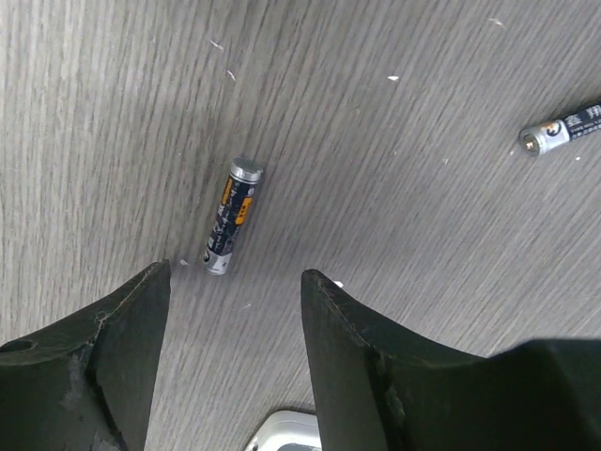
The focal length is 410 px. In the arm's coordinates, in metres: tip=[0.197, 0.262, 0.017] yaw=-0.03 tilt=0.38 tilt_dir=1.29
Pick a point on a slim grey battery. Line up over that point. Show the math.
Slim grey battery: pixel (545, 136)
Where the gripper would land: (232, 264)
Gap right in the picture ~ 0.100 m
Gap up in the picture ~ 0.050 m
Picture right, in the arm's axes = (cos(yaw), sin(yaw)) = (cos(-0.03), sin(-0.03)) = (1.000, -0.030)
Picture up, in the arm's axes = (-sin(yaw), cos(yaw)) = (0.030, 1.000)
Move = gap right * picture right + gap up * picture up = 0.100 * (1.000, -0.030) + 0.050 * (0.030, 1.000) = (0.102, 0.047) m
New position = tip + move = (0.197, 0.262) + (0.102, 0.047) = (0.299, 0.309) m
Length of the move = sqrt(0.102**2 + 0.047**2) = 0.112 m
Lined up already (within 0.02 m)? 0.112 >= 0.02, so no
